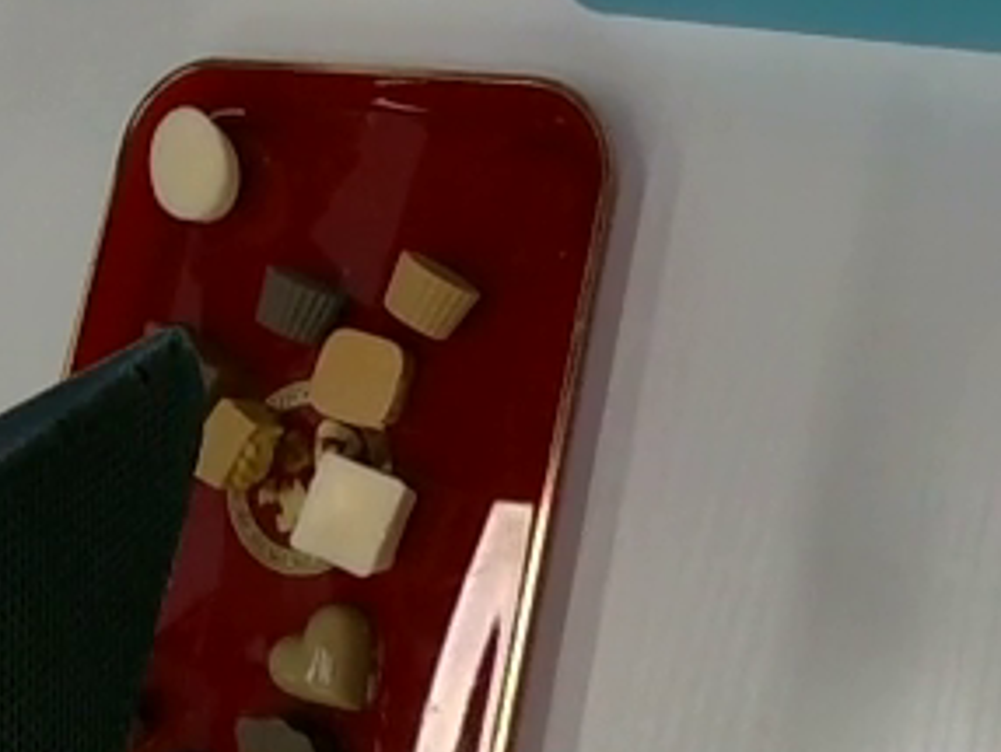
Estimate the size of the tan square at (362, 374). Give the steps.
Real size ≈ 2.5 cm
Endpoints: (349, 421), (374, 333)
Size in pixels = √((374 − 349)² + (421 − 333)²) = 91 px
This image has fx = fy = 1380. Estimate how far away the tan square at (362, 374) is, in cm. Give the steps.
Distance = focal length × real size / size in pixels = 1380 × 2.5 / 91 = 37.9 cm
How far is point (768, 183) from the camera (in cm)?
37.1
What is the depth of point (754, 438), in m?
0.354
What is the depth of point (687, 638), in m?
0.347
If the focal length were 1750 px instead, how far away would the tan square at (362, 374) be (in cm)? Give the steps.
Distance = focal length × real size / size in pixels = 1750 × 2.5 / 91 = 48.1 cm
